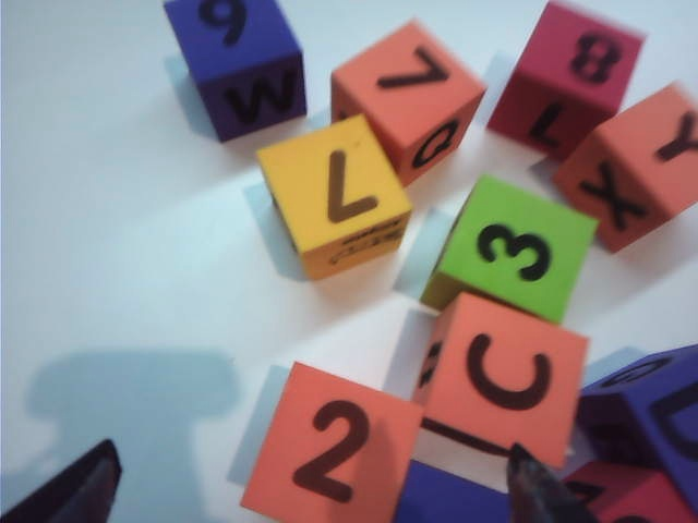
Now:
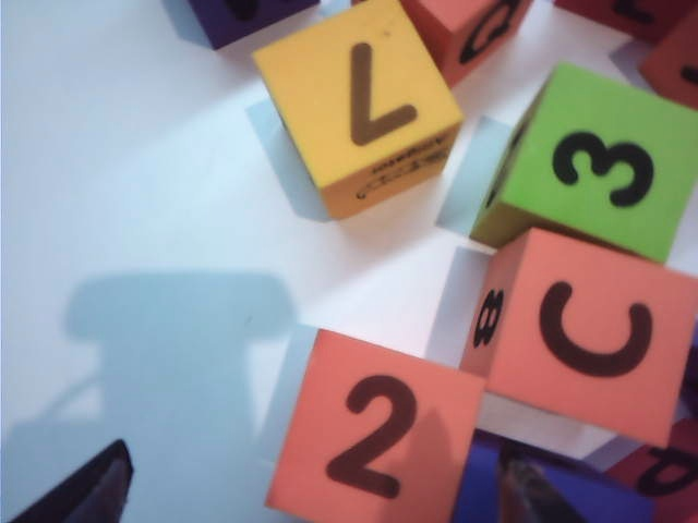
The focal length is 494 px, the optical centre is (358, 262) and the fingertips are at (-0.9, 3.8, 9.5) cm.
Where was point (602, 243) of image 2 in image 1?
[513, 307]
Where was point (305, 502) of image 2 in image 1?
[274, 504]
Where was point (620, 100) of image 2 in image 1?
[527, 203]
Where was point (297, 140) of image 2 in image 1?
[285, 215]
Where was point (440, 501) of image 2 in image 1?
[385, 506]
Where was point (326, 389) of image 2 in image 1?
[297, 411]
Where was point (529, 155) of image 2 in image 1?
[459, 238]
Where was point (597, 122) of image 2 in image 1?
[510, 218]
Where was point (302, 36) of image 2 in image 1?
[294, 142]
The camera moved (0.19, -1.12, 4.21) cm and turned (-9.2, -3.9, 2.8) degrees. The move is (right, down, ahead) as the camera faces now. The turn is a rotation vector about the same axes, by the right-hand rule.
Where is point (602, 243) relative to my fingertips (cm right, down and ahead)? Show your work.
Match in image 1: (513, 307)
Lens distortion: small
Without the rotation = (513, 307) rotated by (9.2, 3.9, -2.8) degrees = (551, 219)
Disparity in x = 551 - 602 = -51 px
Pixels from centre = 551 - 358 = 193 px
Depth = (focal length · move right - pixels from centre · move ahead) / disparity = (494 · 0.19 - 193 · 4.21) / (-51) = (93.86 - 812.53) / (-51) = -718.67 / (-51) = 14.1 cm
Right of the camera = (x - centre x) · depth / focal length = (602 - 358) · 14.1 / 494 = 7.0 cm
Down from the camera = (y - centre y) · depth / focal length = (243 - 262) · 14.1 / 494 = -0.5 cm
Offset = (right, down, depth) - fingertips = (7.0, -0.5, 14.1) - (-0.9, 3.8, 9.5) = (7.9, -4.3, 4.6) cm
Would the fingertips close on that exact spot? no
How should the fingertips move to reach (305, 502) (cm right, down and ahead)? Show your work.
Match in image 1: (274, 504)
Lens distortion: small
Without the rotation = (274, 504) rotated by (9.2, 3.9, -2.8) degrees = (322, 413)
Disparity in y = 413 - 502 = -89 px
Pixels from centre = 413 - 262 = 151 px
Depth = (focal length · move down - pixels from centre · move ahead) / disparity = (494 · (-1.12) - 151 · 4.21) / (-89) = (-553.28 - 635.71) / (-89) = -1188.99 / (-89) = 13.4 cm
Right of the camera = (x - centre x) · depth / focal length = (305 - 358) · 13.4 / 494 = -1.4 cm
Down from the camera = (y - centre y) · depth / focal length = (502 - 262) · 13.4 / 494 = 6.5 cm
Offset = (right, down, depth) - fingertips = (-1.4, 6.5, 13.4) - (-0.9, 3.8, 9.5) = (-0.5, 2.7, 3.9) cm
Would the fingertips close on that exact spot? no
